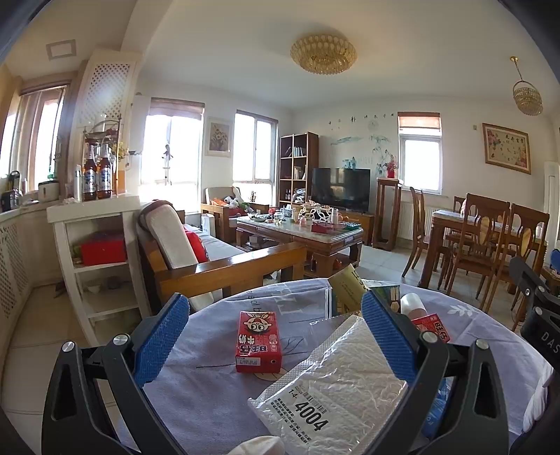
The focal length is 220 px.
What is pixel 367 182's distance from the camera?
3.294m

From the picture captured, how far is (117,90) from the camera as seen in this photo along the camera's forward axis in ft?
4.120

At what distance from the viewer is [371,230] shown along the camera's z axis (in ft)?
10.546

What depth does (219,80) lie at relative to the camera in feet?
9.290

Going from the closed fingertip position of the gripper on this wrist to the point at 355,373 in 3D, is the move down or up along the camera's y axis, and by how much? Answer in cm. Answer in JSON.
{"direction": "down", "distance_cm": 8.7}

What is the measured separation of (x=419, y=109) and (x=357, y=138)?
1354 millimetres

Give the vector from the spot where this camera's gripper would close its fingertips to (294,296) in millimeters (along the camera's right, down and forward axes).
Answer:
(34, 77, 248)

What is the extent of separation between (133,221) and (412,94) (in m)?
4.179

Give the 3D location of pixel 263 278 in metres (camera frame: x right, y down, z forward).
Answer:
(-0.061, 0.221, 1.079)

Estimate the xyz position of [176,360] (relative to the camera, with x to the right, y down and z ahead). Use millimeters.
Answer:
(-117, 149, 205)

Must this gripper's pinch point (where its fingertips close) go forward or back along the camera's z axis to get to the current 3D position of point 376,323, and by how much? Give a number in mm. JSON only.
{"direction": "back", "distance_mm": 42}

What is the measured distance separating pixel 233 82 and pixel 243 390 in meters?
3.976

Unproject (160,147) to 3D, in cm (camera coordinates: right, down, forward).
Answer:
(-175.8, -134.1, 280.0)

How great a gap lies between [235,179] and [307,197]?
1.446 m

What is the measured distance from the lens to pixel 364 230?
327.7cm

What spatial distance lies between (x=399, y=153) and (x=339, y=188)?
1278 mm

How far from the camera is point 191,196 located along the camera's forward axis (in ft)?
10.935

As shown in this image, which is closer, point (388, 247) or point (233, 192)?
point (388, 247)

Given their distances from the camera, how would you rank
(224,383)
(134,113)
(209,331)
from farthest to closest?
(134,113)
(209,331)
(224,383)

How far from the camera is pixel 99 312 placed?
753 millimetres

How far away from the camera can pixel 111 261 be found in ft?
2.511

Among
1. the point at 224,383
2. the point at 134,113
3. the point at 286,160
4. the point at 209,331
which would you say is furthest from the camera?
the point at 286,160

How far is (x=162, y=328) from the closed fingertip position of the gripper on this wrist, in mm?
72

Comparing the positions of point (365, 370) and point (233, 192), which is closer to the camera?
point (365, 370)

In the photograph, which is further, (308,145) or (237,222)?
(308,145)

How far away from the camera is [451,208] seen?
257.7cm

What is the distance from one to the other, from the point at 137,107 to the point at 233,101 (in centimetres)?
191.2
